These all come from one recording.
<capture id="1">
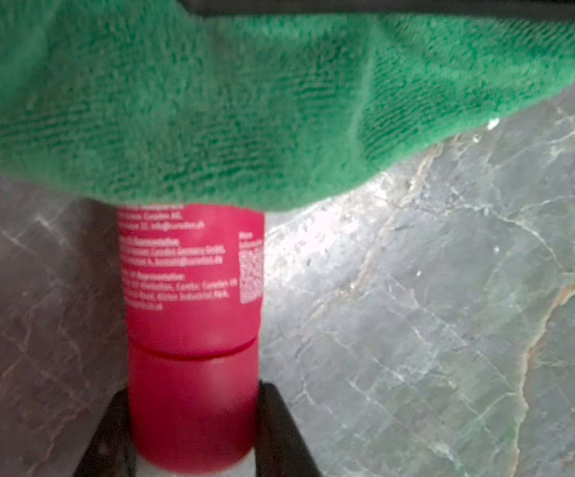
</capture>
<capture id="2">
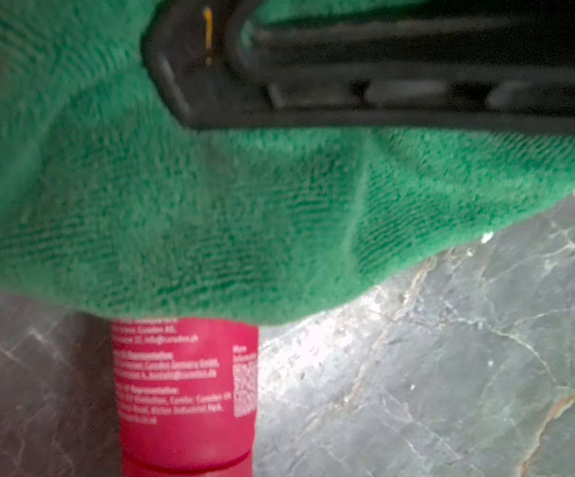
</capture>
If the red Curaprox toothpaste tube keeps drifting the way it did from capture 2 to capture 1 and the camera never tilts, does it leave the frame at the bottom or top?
Top
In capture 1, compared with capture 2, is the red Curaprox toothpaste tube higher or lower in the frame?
Higher
